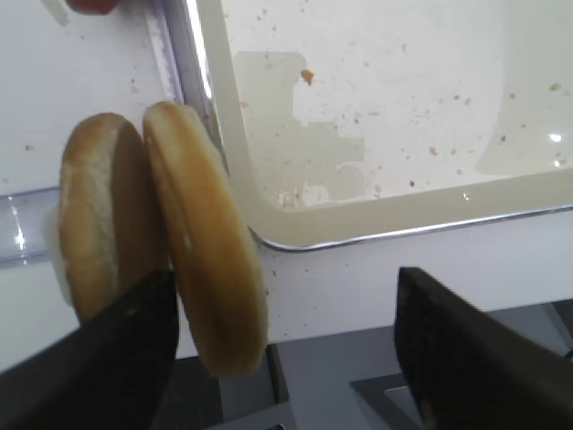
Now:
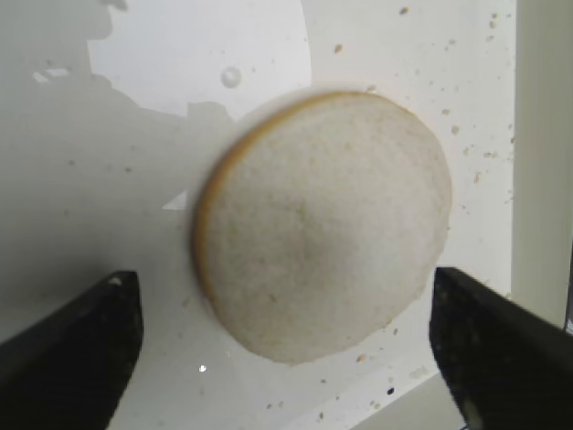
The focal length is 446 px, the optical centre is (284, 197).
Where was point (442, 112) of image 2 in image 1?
out of view
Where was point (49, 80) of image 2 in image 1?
out of view
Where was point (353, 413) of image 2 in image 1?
[535, 155]
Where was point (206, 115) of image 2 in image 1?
out of view
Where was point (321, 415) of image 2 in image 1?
[502, 138]
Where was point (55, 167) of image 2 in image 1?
out of view
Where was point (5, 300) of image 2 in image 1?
out of view
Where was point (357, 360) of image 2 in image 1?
[552, 87]
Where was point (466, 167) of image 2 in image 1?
out of view
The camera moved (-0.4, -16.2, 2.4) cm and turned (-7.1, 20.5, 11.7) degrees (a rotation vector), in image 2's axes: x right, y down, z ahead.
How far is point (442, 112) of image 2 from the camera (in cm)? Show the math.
Same point in image 1: out of view, so can't triangulate
Depth ~ 16.9 cm
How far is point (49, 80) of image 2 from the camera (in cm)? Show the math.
Same point in image 1: out of view, so can't triangulate
Depth ~ 11.1 cm
